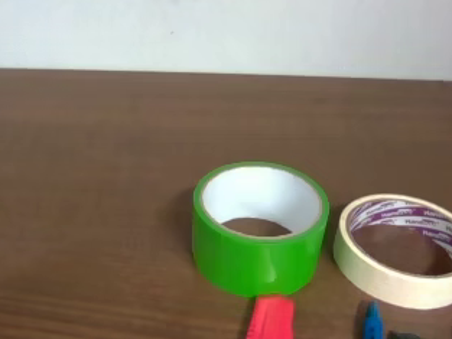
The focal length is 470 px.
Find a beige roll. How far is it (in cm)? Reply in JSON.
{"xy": [407, 290], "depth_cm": 29.2}
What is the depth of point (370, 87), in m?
0.568
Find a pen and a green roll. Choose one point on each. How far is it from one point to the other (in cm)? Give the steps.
Pen: at (373, 331), depth: about 27.7 cm
Green roll: at (254, 264), depth: about 29.2 cm
Offset across the image: about 7.7 cm
Depth offset = 29.2 - 27.7 = 1.5 cm
Total distance = sqrt(offset across the image^2 + depth offset^2) = sqrt(7.7^2 + 1.5^2) = 7.8 cm
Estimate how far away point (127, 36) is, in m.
0.604
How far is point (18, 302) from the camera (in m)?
0.314
